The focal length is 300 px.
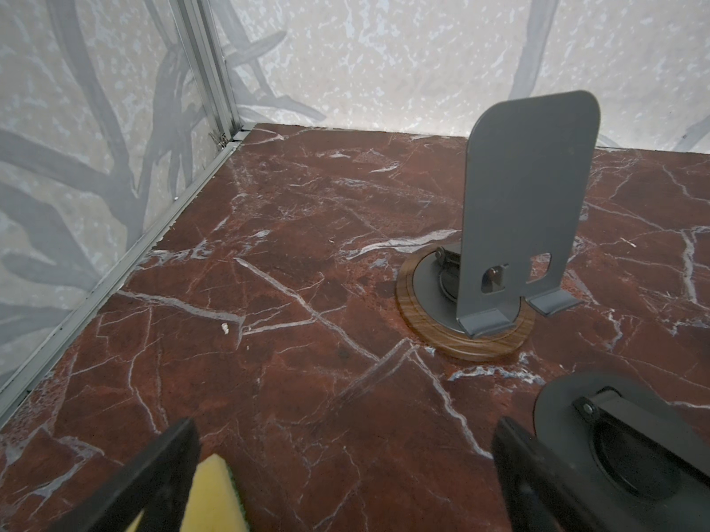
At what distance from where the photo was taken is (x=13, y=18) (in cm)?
20.8

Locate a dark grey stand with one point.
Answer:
(613, 438)

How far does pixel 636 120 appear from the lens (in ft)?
1.20

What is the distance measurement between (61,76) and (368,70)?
0.31m

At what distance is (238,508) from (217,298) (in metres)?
0.13

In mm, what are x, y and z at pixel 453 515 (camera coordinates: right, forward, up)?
(46, 140, -108)

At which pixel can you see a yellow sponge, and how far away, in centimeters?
[212, 492], 12.7 centimeters

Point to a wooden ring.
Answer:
[425,326]

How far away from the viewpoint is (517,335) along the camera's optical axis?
193 millimetres

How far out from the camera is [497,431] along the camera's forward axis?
95mm

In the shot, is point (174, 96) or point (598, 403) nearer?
point (598, 403)

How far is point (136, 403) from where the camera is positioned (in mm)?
171

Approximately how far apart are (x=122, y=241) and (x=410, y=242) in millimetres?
302

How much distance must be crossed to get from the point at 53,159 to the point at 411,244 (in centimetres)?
30.8

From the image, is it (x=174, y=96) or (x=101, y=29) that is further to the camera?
(x=174, y=96)

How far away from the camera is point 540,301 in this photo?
0.17m

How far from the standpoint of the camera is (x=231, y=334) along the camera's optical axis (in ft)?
0.65

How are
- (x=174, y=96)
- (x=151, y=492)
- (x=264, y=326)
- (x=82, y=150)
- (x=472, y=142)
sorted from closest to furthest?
(x=151, y=492) → (x=472, y=142) → (x=264, y=326) → (x=82, y=150) → (x=174, y=96)

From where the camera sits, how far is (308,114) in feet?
1.40

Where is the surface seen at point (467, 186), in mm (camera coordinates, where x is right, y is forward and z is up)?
(49, 131, 32)
